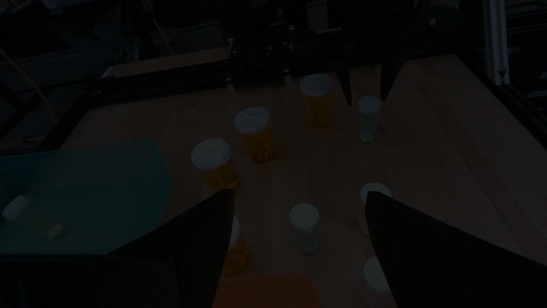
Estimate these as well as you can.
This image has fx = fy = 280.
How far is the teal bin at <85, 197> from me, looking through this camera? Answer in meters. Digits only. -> 0.397
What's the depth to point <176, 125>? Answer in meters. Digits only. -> 0.476
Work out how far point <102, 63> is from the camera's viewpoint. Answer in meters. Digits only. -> 2.770
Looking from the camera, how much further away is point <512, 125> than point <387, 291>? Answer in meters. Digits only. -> 0.150
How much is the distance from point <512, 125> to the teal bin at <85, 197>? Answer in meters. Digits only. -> 0.594
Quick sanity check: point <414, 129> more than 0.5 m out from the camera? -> no
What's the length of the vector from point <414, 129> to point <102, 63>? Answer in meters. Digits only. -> 3.211
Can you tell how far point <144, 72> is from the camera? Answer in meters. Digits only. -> 0.615
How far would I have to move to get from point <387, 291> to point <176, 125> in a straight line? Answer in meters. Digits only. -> 0.403
